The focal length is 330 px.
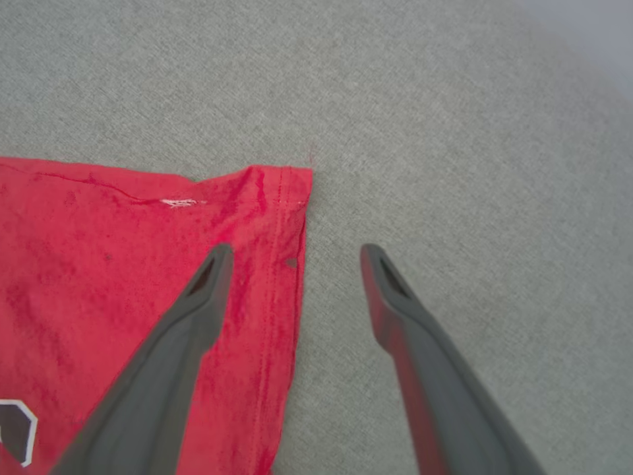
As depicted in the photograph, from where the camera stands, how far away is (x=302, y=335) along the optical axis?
200 millimetres

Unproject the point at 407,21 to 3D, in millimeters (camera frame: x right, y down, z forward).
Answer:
(63, -150, 225)

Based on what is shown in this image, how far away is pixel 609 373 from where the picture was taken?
23.3cm

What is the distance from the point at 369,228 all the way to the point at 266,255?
0.07 metres

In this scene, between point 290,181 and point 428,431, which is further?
point 290,181

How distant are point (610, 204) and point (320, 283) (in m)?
0.22

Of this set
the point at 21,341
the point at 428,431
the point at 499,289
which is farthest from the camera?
the point at 499,289

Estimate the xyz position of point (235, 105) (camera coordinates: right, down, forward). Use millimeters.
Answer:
(-52, -84, 199)

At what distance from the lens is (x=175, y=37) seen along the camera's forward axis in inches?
7.75

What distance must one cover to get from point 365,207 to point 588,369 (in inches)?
7.62

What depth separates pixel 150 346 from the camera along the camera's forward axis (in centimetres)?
6.7

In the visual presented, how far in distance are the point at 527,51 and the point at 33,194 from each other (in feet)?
1.16

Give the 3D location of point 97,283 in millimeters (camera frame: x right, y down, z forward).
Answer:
(-131, 27, 182)

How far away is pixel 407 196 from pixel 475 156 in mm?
57

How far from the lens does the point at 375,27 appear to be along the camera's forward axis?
0.719 feet

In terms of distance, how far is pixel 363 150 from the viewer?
21.0 centimetres

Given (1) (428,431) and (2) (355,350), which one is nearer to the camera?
(1) (428,431)

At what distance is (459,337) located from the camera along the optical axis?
214 millimetres

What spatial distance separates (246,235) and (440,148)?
0.459 feet

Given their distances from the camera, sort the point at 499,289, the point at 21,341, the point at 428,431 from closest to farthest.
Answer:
the point at 428,431 → the point at 21,341 → the point at 499,289

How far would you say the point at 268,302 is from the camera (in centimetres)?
19.2

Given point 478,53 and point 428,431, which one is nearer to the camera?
point 428,431

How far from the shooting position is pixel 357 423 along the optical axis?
20.5cm
